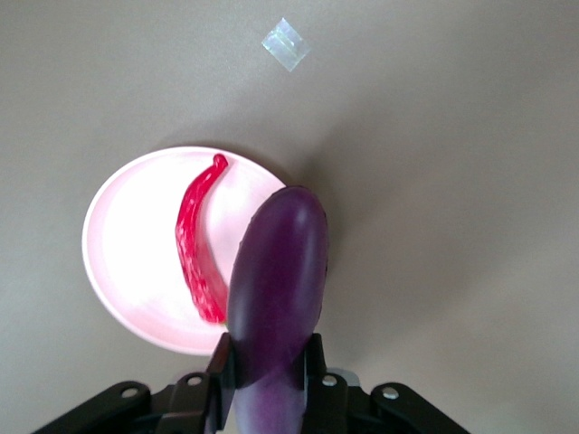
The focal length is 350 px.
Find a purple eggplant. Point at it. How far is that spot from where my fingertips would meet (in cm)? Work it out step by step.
Where the fingertips would meet: at (270, 353), depth ~ 16.4 cm
Purple eggplant: at (278, 276), depth ~ 14.8 cm
Ahead = object depth - fingertip depth = 14.8 - 16.4 = -1.6 cm
Right of the fingertips ~ 0.4 cm
Down from the fingertips ~ -3.9 cm
Straight-line distance = sqrt(ahead**2 + right**2 + down**2) = sqrt((-1.6)**2 + 0.4**2 + (-3.9)**2) = 4.2 cm
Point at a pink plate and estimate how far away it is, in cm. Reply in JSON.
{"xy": [129, 249], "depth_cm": 30.9}
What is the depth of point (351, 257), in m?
0.329
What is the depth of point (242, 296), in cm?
15.2
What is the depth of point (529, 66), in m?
0.267
